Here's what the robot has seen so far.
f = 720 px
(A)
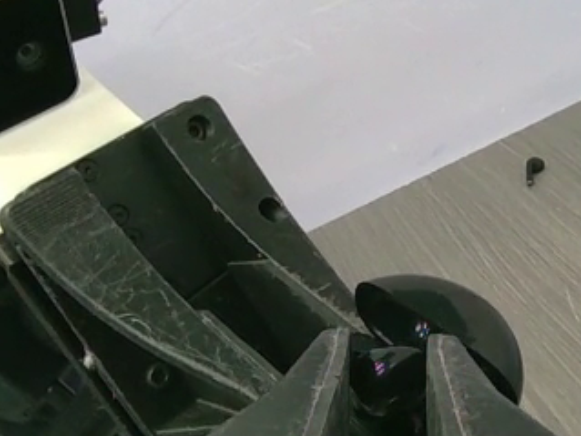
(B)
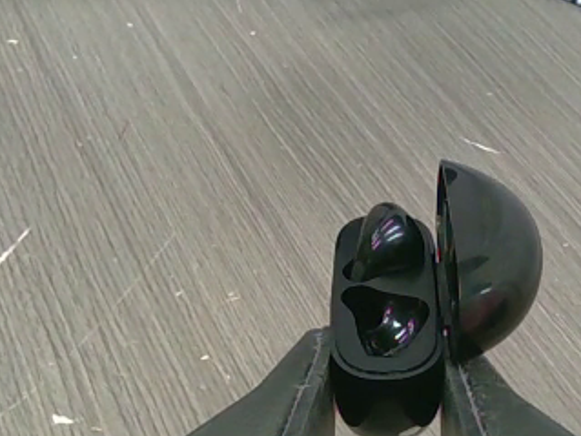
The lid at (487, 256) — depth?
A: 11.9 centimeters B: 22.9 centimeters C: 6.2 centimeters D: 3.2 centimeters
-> A
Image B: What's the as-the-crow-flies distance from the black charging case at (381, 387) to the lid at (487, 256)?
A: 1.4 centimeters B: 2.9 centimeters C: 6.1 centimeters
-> B
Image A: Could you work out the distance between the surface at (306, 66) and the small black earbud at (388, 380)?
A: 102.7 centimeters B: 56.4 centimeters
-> B
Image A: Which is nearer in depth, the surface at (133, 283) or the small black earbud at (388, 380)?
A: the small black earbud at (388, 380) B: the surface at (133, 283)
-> A
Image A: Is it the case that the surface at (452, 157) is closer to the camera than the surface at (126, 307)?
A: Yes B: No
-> B
